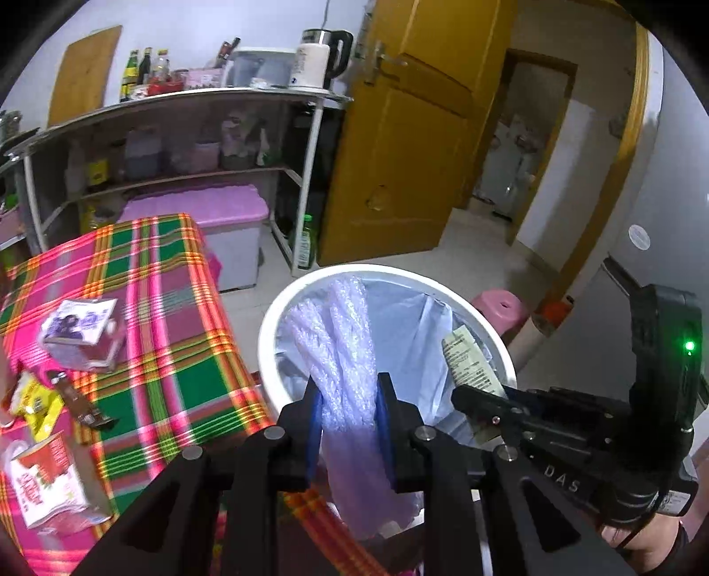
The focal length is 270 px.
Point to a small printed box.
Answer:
(79, 328)

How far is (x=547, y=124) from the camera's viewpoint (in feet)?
6.79

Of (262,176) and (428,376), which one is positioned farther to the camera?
(262,176)

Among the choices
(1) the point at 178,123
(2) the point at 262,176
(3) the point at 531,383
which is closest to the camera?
(3) the point at 531,383

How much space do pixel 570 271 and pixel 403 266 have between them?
2.770 feet

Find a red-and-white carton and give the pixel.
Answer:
(44, 478)

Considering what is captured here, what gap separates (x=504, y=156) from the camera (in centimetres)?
245.2

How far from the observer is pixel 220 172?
885 mm

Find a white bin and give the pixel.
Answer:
[275,310]

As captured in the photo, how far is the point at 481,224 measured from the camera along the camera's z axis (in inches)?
93.97

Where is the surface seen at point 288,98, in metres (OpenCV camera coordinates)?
(-0.213, -0.711, 0.696)

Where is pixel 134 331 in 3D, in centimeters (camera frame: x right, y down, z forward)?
(-19.3, 1.9, 18.5)

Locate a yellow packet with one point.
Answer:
(37, 403)

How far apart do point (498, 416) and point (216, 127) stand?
1.33m

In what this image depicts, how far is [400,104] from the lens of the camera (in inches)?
32.39

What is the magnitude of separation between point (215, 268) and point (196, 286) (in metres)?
0.18

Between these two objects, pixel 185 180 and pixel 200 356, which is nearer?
pixel 200 356

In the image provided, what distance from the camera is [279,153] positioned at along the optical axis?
105.0 centimetres

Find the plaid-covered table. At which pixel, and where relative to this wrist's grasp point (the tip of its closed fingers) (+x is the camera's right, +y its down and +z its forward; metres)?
(168, 283), offset (-0.189, -0.062, 0.104)

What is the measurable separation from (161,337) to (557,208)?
261.3 centimetres

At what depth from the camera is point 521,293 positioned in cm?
152.7

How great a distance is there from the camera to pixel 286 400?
0.17 m
